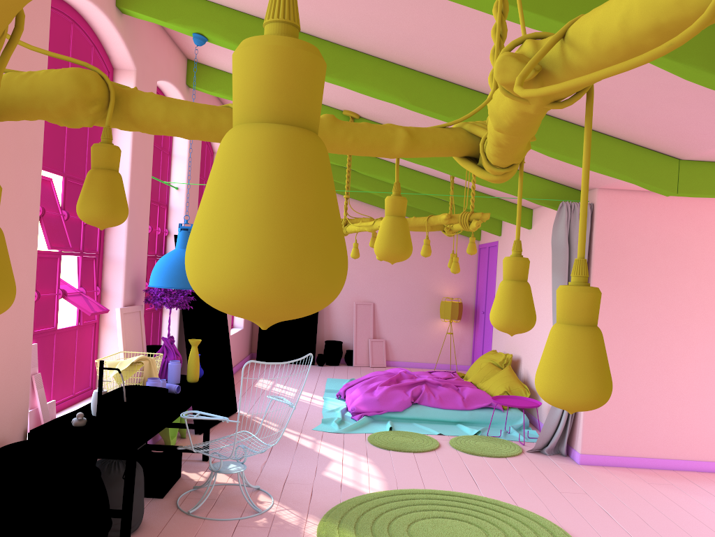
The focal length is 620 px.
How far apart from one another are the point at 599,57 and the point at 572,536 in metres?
4.75

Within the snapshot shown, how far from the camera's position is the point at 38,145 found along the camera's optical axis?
12.4 ft

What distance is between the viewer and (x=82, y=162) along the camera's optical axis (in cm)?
489

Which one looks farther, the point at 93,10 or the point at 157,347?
the point at 157,347

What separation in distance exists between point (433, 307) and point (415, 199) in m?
2.78

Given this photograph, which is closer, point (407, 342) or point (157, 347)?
point (157, 347)

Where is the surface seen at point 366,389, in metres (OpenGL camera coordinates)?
(0.12, -1.56, -8.50)

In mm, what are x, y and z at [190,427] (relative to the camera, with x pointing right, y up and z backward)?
(-1601, -1452, -5927)

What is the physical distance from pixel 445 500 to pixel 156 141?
4635 mm

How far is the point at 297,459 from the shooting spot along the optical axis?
616cm

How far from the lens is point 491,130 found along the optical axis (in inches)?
44.6

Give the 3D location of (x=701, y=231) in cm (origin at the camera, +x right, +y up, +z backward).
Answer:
(364, 47, -656)

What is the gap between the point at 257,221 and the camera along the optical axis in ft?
1.14

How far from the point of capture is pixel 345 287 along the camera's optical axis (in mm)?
12566

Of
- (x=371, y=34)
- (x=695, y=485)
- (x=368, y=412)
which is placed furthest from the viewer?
(x=368, y=412)

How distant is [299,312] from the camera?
1.21 feet

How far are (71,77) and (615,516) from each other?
5.32 m

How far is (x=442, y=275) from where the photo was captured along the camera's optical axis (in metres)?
12.6

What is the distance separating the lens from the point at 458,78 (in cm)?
471

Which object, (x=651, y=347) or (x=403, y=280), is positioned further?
(x=403, y=280)

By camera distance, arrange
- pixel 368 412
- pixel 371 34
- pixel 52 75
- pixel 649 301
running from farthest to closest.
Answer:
pixel 368 412, pixel 649 301, pixel 371 34, pixel 52 75

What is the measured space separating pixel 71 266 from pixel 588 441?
17.8 ft

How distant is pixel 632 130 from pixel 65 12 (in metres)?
4.21
